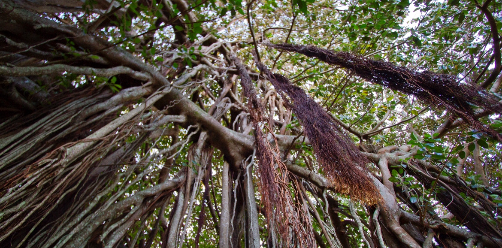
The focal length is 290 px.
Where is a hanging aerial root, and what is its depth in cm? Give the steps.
Pixel: (328, 142)
Endpoints: (258, 62), (374, 203)
Apparent span = √((374 − 258)² + (203 − 62)²) = 183 px
Actual span ≈ 150.0 cm
Distance = focal length × actual span ÷ apparent span = 290 × 150.0 ÷ 183 = 237.7 cm
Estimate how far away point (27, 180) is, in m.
1.72
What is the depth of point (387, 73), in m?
2.44
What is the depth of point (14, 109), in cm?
221.4
